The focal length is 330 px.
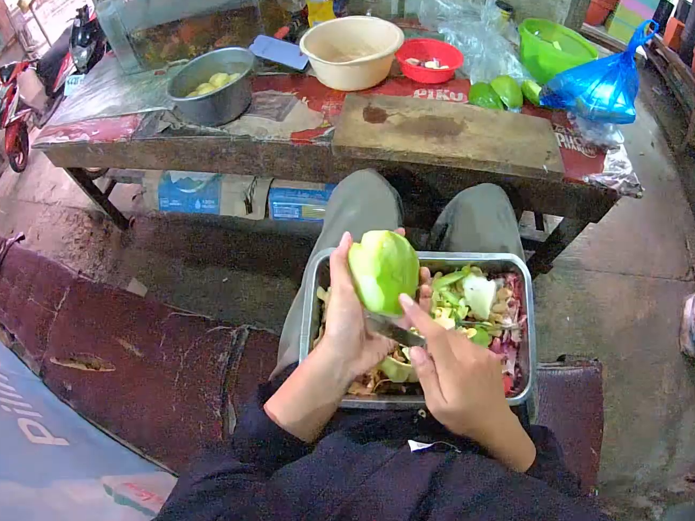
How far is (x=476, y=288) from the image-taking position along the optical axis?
1.384 ft

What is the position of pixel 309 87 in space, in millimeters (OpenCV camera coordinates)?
(-91, -377, 651)

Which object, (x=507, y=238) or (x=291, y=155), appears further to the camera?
(x=291, y=155)

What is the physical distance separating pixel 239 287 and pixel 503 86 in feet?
3.132

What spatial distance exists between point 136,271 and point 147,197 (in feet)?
1.073

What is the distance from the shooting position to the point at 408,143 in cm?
52.2

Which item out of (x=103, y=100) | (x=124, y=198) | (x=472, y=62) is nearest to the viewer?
(x=472, y=62)

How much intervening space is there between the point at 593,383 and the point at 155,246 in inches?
60.52

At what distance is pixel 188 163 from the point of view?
2.447 feet

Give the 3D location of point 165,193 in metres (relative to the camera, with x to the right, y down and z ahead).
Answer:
(-0.731, -0.252, 1.150)

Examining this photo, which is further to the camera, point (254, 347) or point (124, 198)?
point (124, 198)

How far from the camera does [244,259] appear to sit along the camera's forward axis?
1.075 m

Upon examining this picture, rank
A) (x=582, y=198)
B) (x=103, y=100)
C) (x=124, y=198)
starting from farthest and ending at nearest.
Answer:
(x=124, y=198), (x=103, y=100), (x=582, y=198)

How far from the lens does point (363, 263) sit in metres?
0.316

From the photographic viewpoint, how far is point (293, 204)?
1046mm

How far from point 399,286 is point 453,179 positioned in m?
0.394

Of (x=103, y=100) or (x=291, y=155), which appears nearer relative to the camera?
(x=291, y=155)

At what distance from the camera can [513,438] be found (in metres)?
0.282

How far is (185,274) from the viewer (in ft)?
3.731

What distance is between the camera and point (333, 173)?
69.5 cm

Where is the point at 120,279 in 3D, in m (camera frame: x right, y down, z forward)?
(-1.051, 0.104, 1.254)

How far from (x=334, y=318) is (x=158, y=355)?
22.81 inches

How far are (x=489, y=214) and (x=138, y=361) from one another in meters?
0.814
